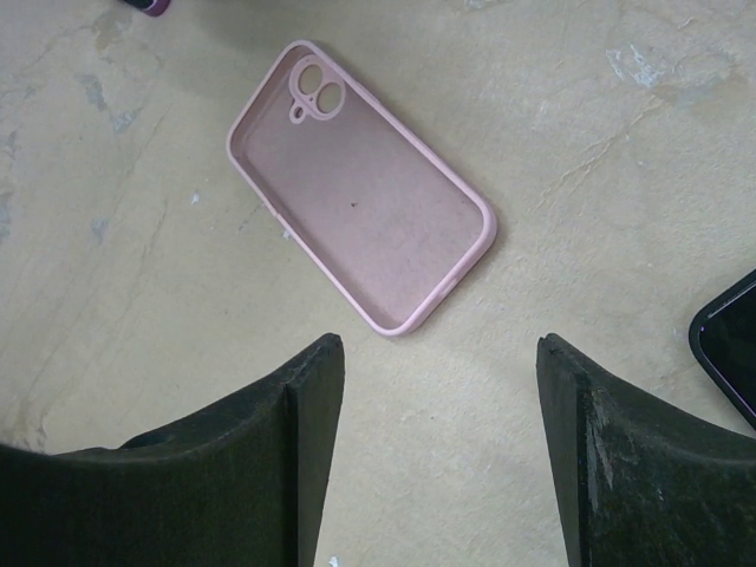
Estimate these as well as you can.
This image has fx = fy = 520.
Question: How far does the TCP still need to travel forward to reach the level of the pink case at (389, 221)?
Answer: about 9.7 cm

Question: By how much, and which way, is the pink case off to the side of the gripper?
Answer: 2.5 cm to the left

